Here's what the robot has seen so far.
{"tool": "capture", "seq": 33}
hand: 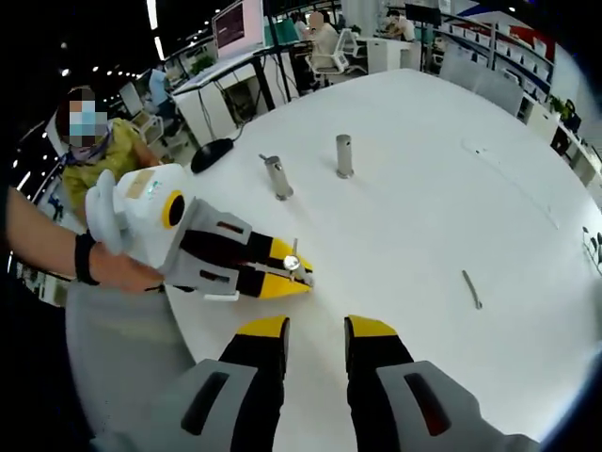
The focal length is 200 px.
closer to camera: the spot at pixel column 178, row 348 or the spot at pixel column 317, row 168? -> The spot at pixel column 178, row 348 is closest.
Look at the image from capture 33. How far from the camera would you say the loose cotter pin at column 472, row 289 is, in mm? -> Roughly 166 millimetres.
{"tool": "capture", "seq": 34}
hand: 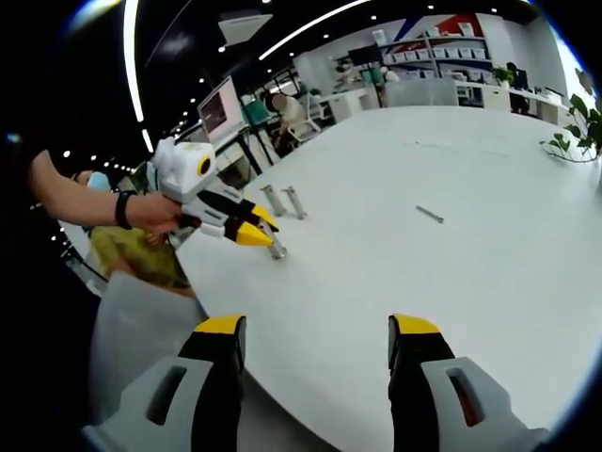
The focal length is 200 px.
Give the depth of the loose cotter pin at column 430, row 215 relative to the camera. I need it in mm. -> 248 millimetres from the camera.
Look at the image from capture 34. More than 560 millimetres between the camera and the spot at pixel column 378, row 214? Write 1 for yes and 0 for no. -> 0
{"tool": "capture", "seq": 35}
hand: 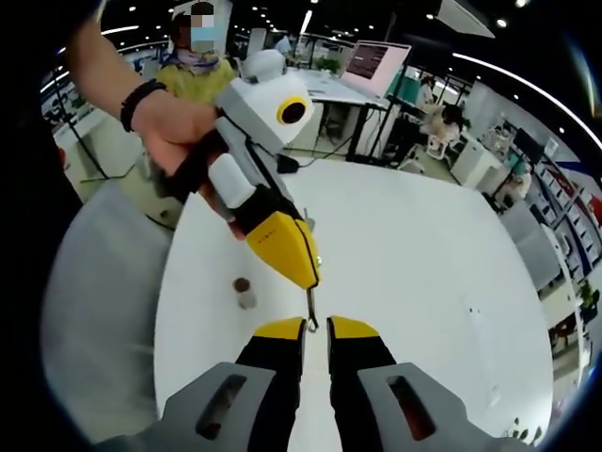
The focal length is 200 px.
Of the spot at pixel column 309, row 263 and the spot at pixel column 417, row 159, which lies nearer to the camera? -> It's the spot at pixel column 309, row 263.
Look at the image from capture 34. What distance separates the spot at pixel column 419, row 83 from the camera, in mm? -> The spot at pixel column 419, row 83 sits about 732 millimetres away.
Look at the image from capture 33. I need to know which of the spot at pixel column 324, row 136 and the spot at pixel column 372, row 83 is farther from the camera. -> The spot at pixel column 372, row 83, it's more distant.
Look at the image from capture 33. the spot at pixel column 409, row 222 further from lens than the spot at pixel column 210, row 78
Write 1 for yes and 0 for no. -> 0
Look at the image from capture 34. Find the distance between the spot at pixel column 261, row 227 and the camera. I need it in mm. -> About 260 millimetres from the camera.
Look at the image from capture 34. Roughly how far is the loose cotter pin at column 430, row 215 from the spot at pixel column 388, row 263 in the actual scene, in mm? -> Roughly 102 millimetres.
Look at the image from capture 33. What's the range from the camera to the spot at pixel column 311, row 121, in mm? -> 395 millimetres from the camera.
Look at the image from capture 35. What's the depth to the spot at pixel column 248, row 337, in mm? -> About 228 millimetres from the camera.
